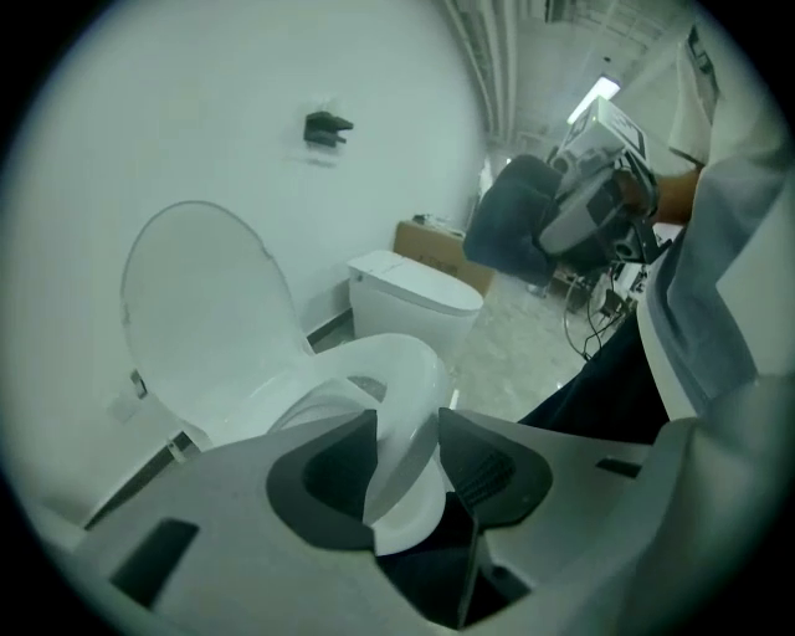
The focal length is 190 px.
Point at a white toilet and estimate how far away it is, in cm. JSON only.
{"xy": [399, 295], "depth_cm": 83.6}
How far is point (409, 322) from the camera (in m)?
0.90
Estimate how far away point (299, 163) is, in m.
0.54
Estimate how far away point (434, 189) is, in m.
1.72
